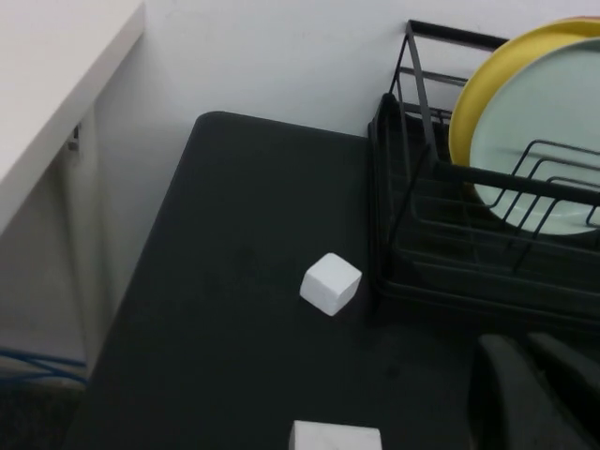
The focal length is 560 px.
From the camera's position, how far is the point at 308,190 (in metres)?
0.596

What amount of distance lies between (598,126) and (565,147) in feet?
0.117

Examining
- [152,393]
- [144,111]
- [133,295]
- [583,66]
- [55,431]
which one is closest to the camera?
[152,393]

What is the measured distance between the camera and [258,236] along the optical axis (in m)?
0.525

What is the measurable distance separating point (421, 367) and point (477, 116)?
9.77 inches

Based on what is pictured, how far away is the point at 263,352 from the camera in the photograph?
42.3 centimetres

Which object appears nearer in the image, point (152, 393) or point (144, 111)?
point (152, 393)

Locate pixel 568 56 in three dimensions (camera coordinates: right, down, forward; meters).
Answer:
(0.240, -0.155, 0.503)

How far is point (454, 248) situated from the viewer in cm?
52.8

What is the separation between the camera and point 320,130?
0.702 m

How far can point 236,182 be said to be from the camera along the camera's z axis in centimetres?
58.7

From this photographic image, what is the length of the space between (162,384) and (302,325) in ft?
0.384

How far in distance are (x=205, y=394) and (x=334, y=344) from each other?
0.352 ft

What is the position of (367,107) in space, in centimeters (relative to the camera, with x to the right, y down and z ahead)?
(8.9, -15.9, 71.7)

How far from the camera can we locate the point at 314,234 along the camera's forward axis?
540 mm

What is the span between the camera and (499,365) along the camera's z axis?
97 millimetres

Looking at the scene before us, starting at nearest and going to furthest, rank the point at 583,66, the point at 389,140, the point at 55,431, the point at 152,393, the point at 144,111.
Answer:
the point at 152,393 → the point at 583,66 → the point at 389,140 → the point at 144,111 → the point at 55,431

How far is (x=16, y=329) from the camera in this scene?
104.6 centimetres

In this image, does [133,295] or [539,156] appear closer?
[133,295]

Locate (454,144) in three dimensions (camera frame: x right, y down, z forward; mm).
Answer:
(154, -86, 557)

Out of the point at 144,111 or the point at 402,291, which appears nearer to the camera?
the point at 402,291

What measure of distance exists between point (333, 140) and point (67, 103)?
0.308 m

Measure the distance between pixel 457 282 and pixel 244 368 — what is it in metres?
0.202
